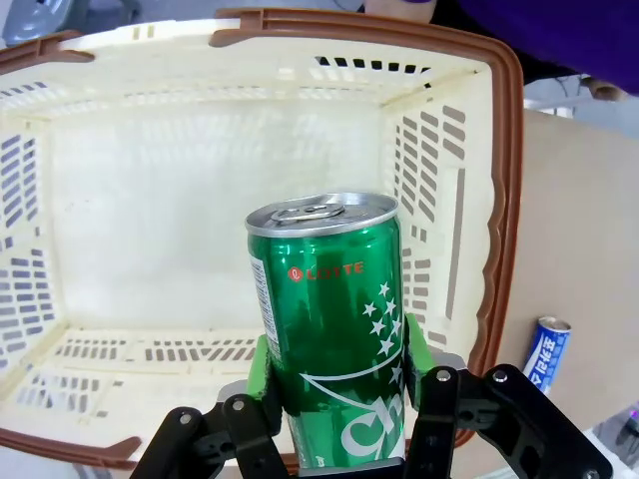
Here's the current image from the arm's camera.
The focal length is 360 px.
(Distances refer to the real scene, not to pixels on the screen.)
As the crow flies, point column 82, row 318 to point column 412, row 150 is 39 centimetres.
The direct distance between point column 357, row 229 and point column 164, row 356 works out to 28 centimetres.
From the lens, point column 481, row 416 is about 10 centimetres away.
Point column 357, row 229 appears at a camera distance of 10 centimetres.
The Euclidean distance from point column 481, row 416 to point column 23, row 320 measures 37 centimetres.
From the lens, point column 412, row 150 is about 29 centimetres away.
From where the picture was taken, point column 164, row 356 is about 31 centimetres away.
